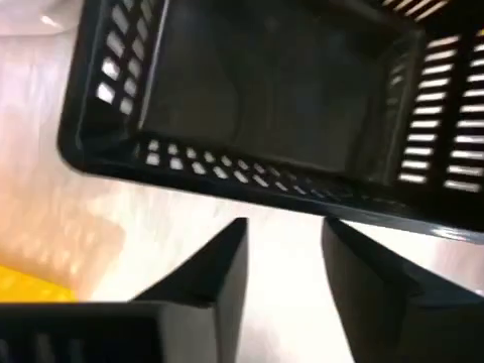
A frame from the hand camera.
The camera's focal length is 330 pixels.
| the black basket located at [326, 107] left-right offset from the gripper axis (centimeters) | right 2.3 |
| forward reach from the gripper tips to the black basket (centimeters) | 7.8 |
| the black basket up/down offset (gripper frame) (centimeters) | up 3.2 |
